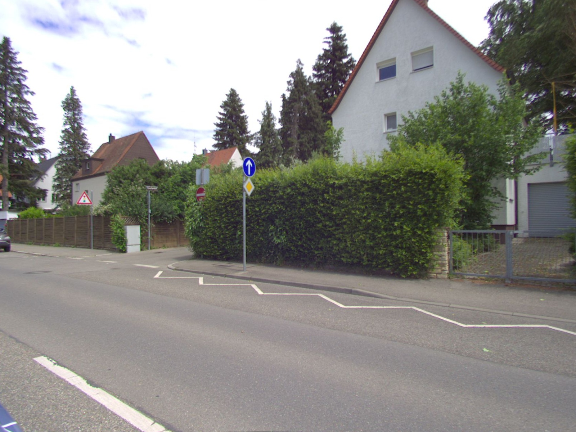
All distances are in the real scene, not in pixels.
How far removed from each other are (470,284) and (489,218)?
584 centimetres

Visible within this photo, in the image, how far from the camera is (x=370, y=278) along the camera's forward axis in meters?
9.78

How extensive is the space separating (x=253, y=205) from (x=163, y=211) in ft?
32.0

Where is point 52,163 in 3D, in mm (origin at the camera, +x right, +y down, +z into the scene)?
(-36698, -7902, 53643)

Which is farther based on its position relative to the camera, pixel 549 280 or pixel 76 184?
pixel 76 184

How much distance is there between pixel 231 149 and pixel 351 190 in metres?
49.9

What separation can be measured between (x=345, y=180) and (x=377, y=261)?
7.95 feet

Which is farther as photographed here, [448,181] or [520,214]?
[520,214]

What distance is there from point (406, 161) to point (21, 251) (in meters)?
25.8

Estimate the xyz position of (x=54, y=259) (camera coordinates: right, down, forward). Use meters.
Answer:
(-12.02, 2.15, 17.77)

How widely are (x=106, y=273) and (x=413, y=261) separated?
9.54 m

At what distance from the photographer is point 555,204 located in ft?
52.5

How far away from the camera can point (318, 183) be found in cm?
1071

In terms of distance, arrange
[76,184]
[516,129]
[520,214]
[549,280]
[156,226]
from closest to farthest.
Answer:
[549,280] < [516,129] < [520,214] < [156,226] < [76,184]

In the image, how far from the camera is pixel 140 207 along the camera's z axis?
63.0 ft

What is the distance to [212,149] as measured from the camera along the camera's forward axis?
58914 millimetres

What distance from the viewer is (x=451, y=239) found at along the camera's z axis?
8.96 m

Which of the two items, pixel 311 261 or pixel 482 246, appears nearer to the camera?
pixel 311 261

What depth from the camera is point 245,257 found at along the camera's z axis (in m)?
12.6

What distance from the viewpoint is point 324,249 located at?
34.5 ft

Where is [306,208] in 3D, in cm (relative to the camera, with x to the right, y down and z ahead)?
(53, -21, 1091)

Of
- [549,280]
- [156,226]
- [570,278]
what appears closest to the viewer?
[549,280]

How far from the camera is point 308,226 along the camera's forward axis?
431 inches
